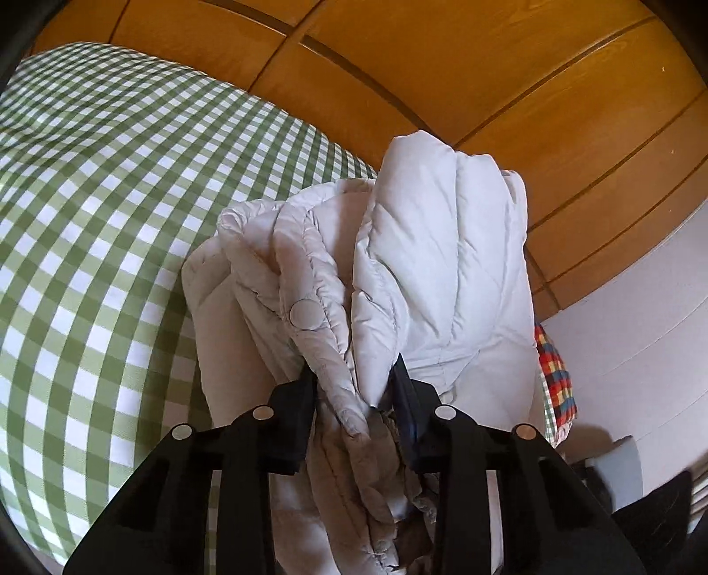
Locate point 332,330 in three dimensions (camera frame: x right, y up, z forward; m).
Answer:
(-0.009, -0.013, 0.100)

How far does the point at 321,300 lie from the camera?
0.103 m

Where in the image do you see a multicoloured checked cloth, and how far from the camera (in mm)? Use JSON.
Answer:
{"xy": [556, 375], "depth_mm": 670}

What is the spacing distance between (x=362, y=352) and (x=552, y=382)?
857mm

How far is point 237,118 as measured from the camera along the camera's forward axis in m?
0.280

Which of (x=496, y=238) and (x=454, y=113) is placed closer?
(x=496, y=238)

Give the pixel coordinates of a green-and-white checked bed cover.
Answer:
(110, 198)

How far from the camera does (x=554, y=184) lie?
1.802 feet

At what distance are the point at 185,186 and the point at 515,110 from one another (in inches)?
24.14

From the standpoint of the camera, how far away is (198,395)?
14.0 cm

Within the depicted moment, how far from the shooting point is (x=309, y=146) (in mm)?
347

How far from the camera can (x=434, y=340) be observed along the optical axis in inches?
4.72

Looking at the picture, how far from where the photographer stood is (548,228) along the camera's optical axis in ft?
2.239

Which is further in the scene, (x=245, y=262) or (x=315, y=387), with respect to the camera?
(x=245, y=262)

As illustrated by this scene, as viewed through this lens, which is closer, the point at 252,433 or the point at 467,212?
the point at 252,433

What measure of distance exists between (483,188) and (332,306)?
104 millimetres

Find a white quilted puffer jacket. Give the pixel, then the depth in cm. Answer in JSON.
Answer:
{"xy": [442, 247], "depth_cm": 11.8}

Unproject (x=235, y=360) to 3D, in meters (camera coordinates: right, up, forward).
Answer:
(-0.056, -0.030, 0.115)

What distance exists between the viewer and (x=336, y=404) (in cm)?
8.8

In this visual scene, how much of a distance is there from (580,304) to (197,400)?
1625 mm
